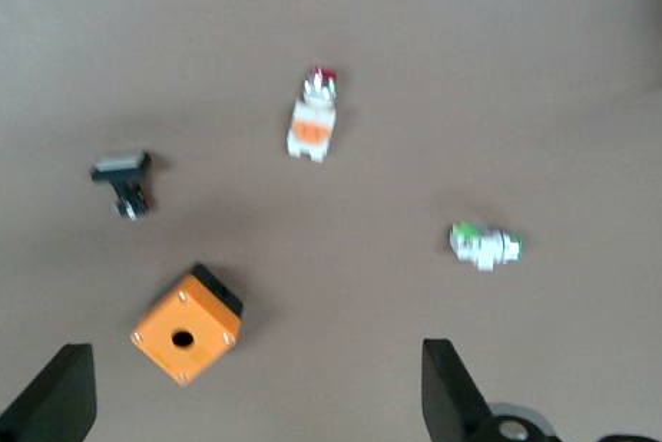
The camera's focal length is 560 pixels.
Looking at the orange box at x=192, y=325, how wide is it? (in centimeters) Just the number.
9.7
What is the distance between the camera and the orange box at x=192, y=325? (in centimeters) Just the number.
52.1
